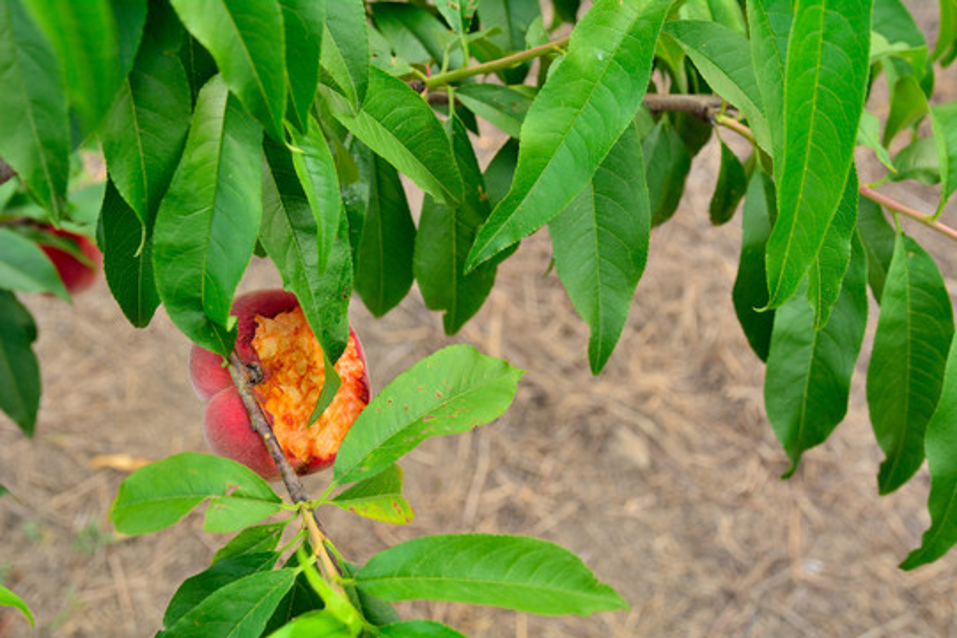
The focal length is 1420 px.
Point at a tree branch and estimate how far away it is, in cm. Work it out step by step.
Location: (862, 188)
Endpoints: (716, 117), (956, 234)
Size in pixels = √((956 - 716)² + (234 - 117)²) = 267 px
True size ≈ 10.8 cm
Distance = focal length × true size / size in pixels = 1420 × 10.8 / 267 = 57.4 cm
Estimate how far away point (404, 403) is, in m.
0.524
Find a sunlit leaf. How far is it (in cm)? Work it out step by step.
Location: (488, 573)
Endpoints: (364, 566), (626, 605)
Size in pixels = √((626 - 364)² + (605 - 566)²) = 265 px
True size ≈ 8.6 cm
Distance = focal length × true size / size in pixels = 1420 × 8.6 / 265 = 46.1 cm
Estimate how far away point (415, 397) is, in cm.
52.4
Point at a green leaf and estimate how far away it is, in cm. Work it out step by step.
Location: (210, 218)
Endpoints: (195, 342), (224, 84)
Size in pixels = √((224 - 195)² + (342 - 84)²) = 260 px
True size ≈ 8.3 cm
Distance = focal length × true size / size in pixels = 1420 × 8.3 / 260 = 45.3 cm
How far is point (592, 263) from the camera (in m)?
0.558
